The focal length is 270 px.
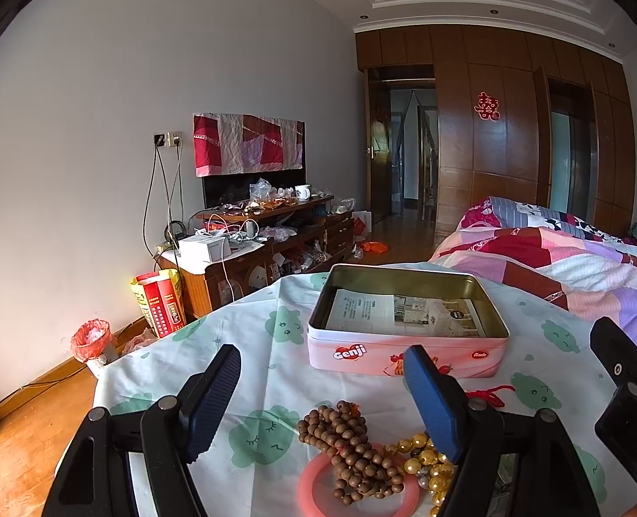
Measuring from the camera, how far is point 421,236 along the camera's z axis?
3.00 m

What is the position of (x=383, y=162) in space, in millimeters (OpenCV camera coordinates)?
(879, -1333, 3458)

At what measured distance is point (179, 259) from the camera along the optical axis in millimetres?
1178

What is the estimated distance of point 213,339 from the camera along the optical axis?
0.27 m

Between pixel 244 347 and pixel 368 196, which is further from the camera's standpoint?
pixel 368 196

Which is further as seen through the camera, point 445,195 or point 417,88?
point 417,88

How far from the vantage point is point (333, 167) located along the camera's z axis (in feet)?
8.50

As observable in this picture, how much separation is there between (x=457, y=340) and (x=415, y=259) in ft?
7.12

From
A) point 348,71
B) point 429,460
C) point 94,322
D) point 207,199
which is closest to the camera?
point 429,460

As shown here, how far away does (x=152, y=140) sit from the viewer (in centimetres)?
114.2

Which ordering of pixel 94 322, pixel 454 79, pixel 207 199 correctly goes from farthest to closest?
1. pixel 454 79
2. pixel 207 199
3. pixel 94 322

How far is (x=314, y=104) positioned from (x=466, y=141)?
1.69m

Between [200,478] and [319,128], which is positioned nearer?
[200,478]

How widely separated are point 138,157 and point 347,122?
7.440ft

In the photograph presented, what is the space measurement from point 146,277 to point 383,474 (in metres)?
1.42

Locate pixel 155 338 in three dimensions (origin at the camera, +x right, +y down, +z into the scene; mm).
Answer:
(-778, 370, 1069)

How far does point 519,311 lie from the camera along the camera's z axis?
0.30m

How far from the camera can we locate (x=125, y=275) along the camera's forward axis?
3.742ft

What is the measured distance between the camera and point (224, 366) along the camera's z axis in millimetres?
90

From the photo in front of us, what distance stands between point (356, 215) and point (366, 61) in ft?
6.90

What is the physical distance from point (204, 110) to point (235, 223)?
2.538 feet

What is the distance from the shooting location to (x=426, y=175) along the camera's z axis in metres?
3.77

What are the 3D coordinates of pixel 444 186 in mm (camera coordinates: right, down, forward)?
(1455, -853, 2798)
